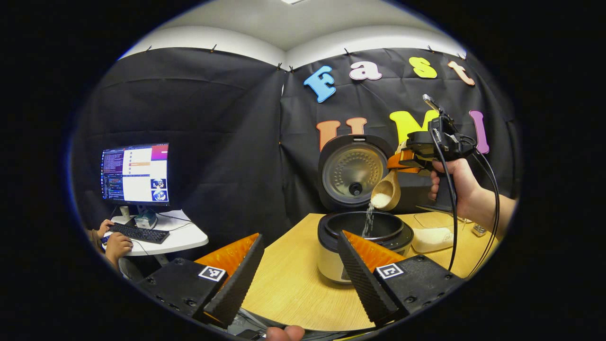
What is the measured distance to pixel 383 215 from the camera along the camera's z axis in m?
0.355

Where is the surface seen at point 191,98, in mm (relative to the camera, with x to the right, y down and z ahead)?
(-614, -467, 569)

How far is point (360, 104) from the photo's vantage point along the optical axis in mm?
773

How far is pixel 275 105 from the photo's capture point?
1008 mm

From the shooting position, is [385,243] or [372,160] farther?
[372,160]

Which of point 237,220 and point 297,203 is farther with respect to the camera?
point 297,203

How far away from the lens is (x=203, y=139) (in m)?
0.689

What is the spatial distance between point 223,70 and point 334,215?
1.104 metres

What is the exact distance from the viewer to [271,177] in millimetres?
991

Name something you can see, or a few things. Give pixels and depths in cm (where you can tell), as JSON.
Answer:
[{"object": "rice cooker", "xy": [331, 259], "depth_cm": 24.1}, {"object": "screen", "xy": [136, 174]}, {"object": "counter", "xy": [289, 284], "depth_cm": 26.5}]

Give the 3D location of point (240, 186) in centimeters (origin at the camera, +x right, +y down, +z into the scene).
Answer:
(-37.3, 10.0, 85.7)

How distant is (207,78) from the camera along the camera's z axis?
1.947 feet

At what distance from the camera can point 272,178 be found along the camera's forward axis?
1.000 m

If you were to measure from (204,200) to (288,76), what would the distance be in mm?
1230

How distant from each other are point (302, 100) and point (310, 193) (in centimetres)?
76.5

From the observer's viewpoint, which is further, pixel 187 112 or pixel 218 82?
pixel 218 82

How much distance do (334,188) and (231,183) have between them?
2.128ft

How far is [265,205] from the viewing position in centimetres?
96.3
